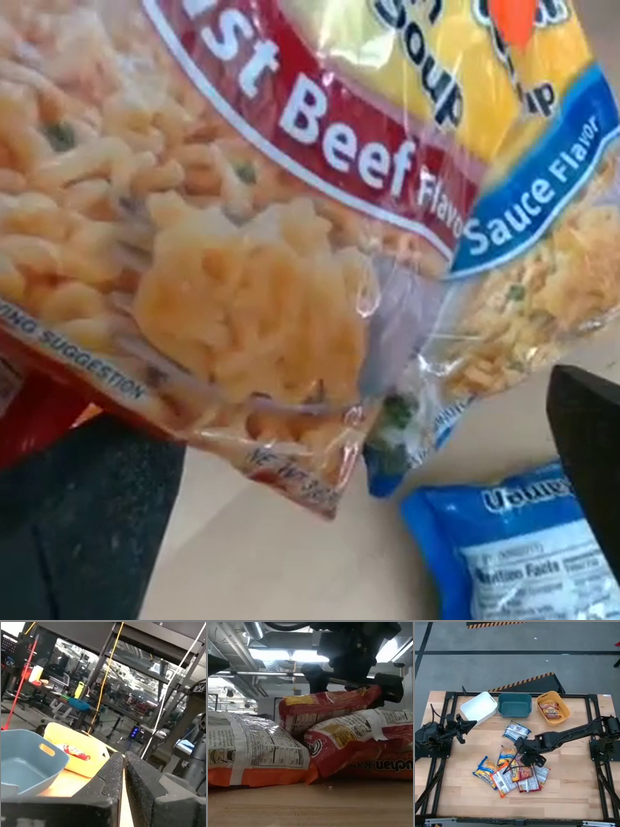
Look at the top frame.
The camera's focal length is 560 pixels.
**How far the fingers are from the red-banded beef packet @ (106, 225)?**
That's about 2.4 in.

